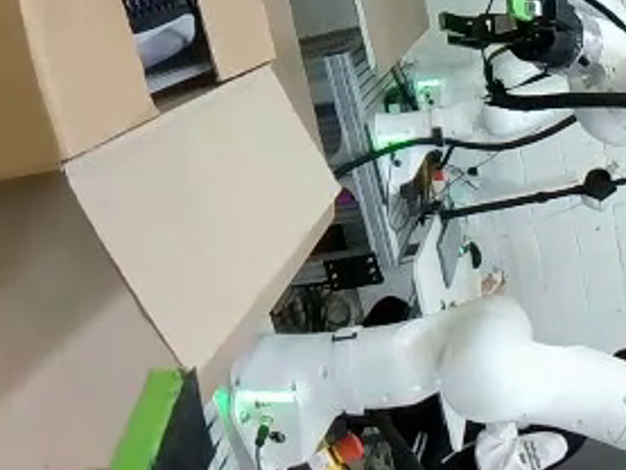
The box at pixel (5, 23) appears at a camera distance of 38 centimetres.
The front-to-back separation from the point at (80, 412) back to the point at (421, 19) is 221 centimetres.
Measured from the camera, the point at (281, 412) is 105 centimetres away.
